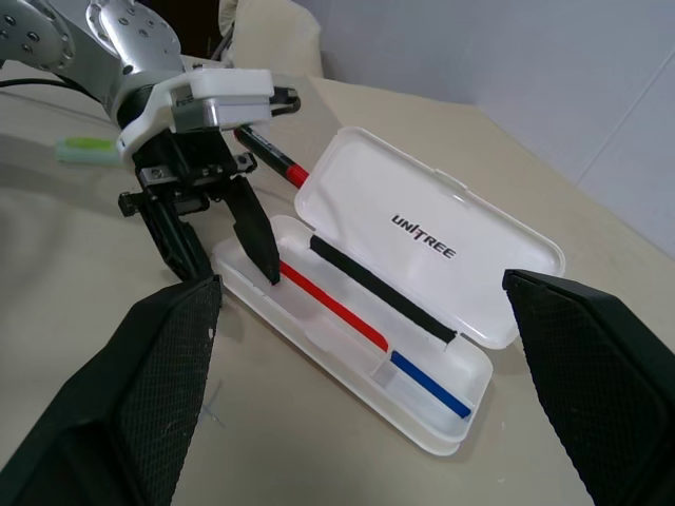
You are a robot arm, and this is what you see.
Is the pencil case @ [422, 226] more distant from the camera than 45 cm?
No.
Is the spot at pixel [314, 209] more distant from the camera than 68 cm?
No.
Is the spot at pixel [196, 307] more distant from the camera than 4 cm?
Yes.
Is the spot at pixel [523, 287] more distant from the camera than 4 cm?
Yes.
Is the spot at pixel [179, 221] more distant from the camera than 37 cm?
No.
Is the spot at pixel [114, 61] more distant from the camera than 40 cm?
No.
